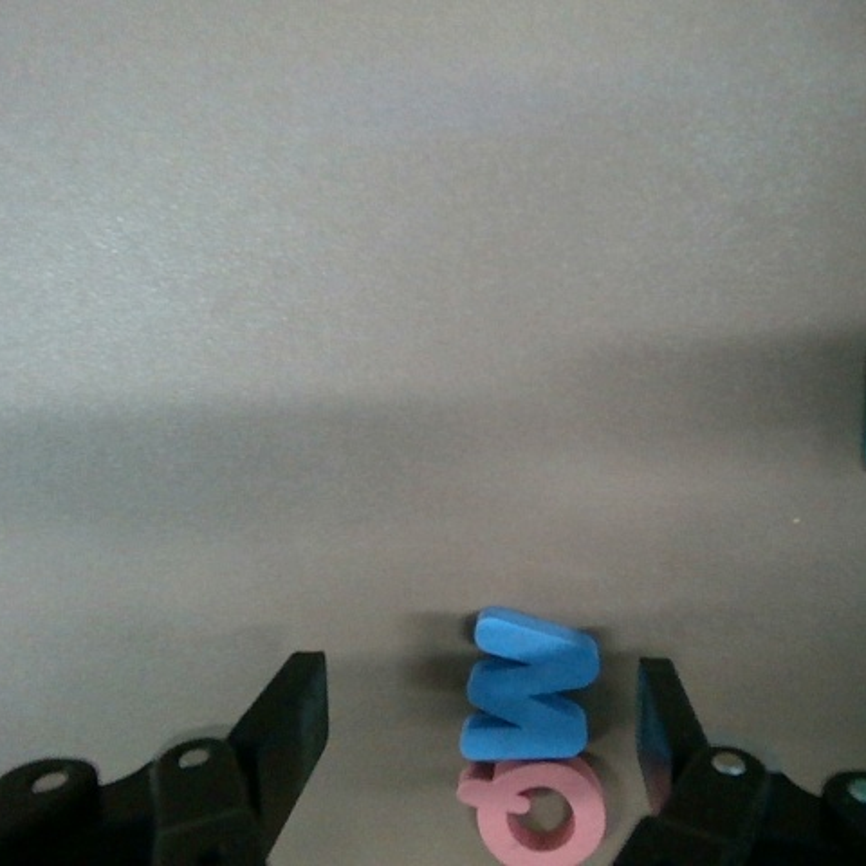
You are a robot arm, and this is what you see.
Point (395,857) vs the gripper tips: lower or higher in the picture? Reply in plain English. Point (395,857) is lower in the picture.
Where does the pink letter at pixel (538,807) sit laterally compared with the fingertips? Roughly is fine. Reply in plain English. For the pink letter at pixel (538,807): 14 mm right.
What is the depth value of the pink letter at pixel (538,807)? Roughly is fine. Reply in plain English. 186 mm or so.
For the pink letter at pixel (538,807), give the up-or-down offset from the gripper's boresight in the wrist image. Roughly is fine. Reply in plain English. That's 37 mm down, gripper frame.
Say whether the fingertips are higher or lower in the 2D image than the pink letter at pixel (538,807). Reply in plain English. The fingertips are higher in the 2D image.
